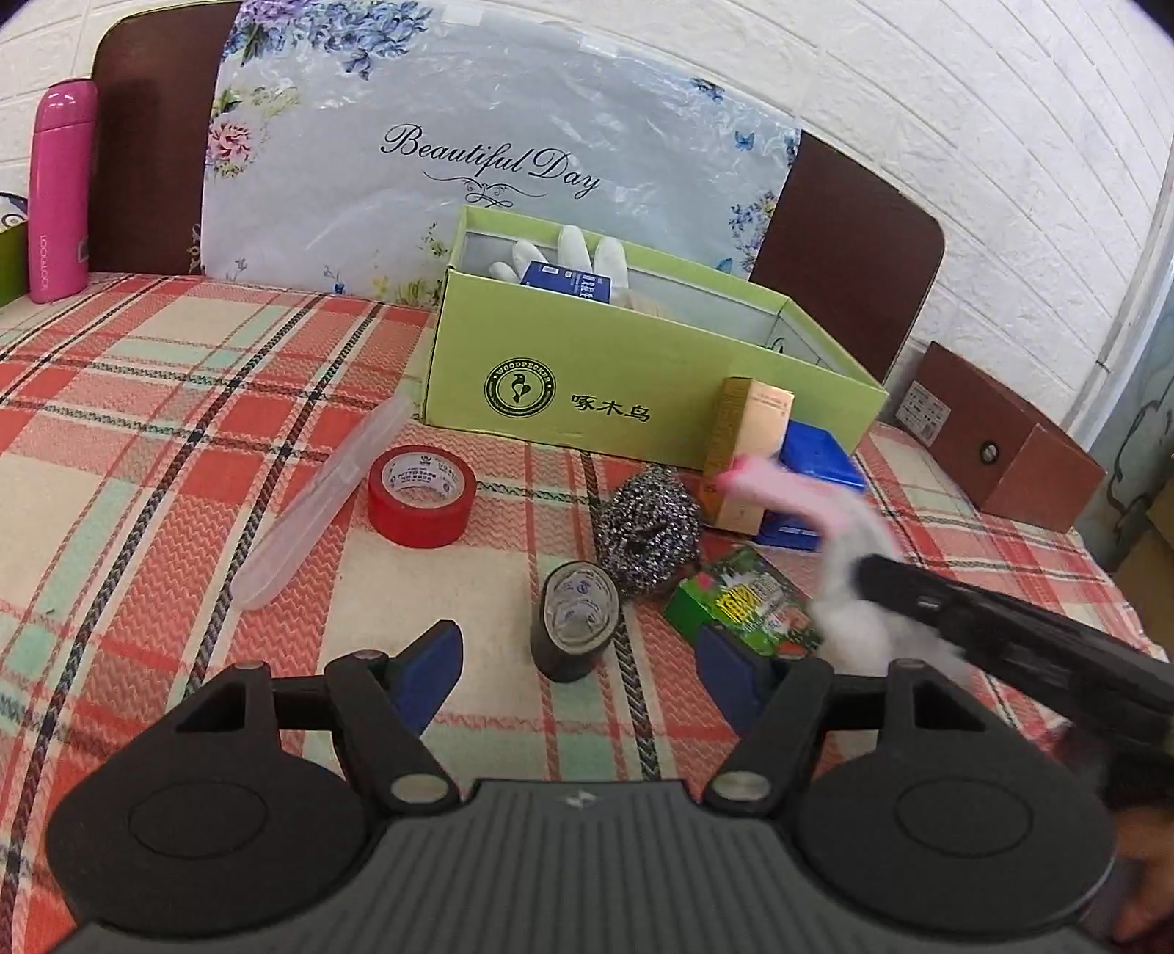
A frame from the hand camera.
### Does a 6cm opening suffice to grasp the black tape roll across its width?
Yes.

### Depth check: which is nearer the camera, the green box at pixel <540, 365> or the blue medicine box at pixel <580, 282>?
The green box sits closer.

